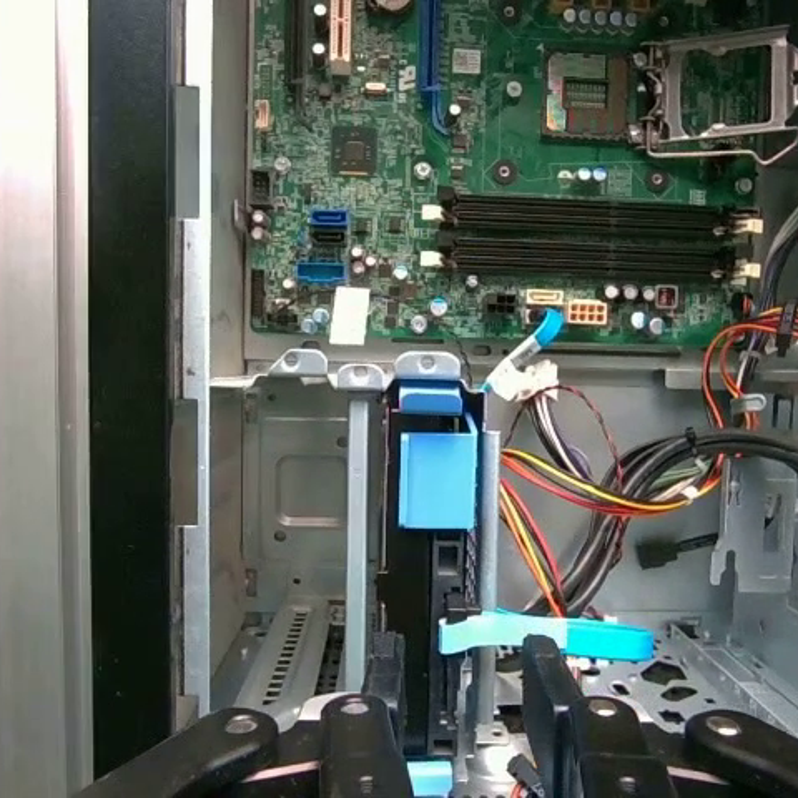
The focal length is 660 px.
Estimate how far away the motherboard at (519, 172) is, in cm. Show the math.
Physical span ≈ 24.1 cm
Opposite edges: (250, 172), (755, 172)
Span in the image = 755 - 250 = 505 px
Depth = focal length × physical span / span in the image = 660 × 24.1 / 505 = 31.5 cm
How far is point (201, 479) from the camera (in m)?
0.17
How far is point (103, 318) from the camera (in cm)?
15.4
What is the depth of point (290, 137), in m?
0.30
